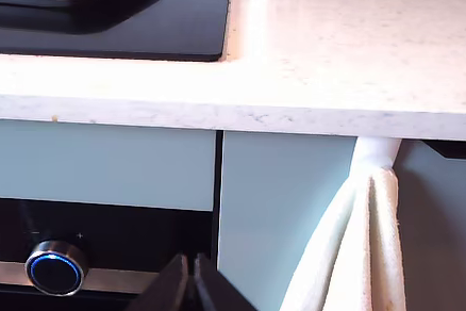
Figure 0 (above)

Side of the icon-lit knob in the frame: left.
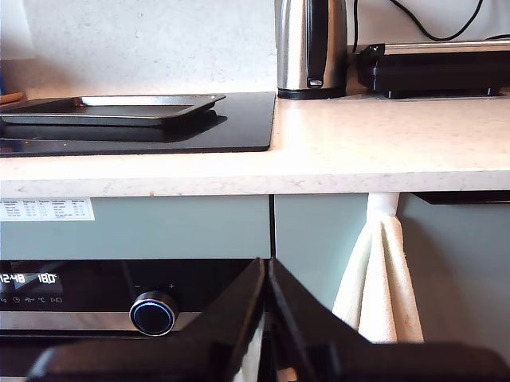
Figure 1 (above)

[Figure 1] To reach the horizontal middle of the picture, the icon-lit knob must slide right.
